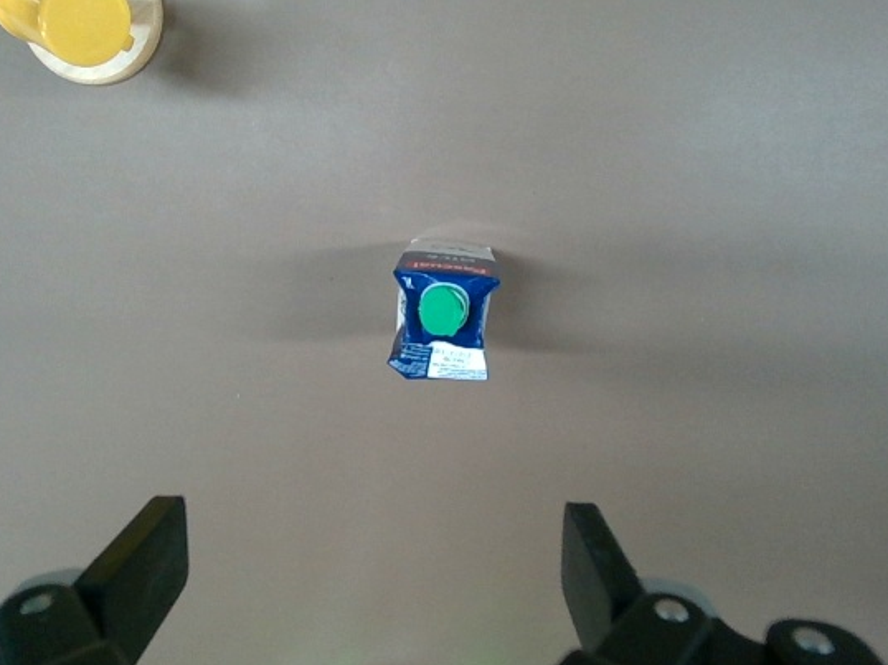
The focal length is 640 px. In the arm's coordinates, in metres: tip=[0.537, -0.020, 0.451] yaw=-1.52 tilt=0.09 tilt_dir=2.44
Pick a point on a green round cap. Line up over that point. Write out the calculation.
Green round cap: at (446, 301)
Going straight down, the gripper lands at: (424, 333)
Error right in the picture ≈ 0.014 m
Error up in the picture ≈ 0.021 m
Picture right, in the arm's axes = (cos(yaw), sin(yaw)) = (cos(-1.52), sin(-1.52)) = (0.051, -0.999)
Picture up, in the arm's axes = (-sin(yaw), cos(yaw)) = (0.999, 0.051)
Move = error right · picture right + error up · picture up = 0.014 · (0.051, -0.999) + 0.021 · (0.999, 0.051) = (0.022, -0.013) m
New position = tip + move = (0.537, -0.020) + (0.022, -0.013) = (0.559, -0.033) m
Length of the move = √(0.022² + (-0.013)²) = 0.026 m
Lined up before moving (within 0.02 m)? 0.026 ≥ 0.02, so no
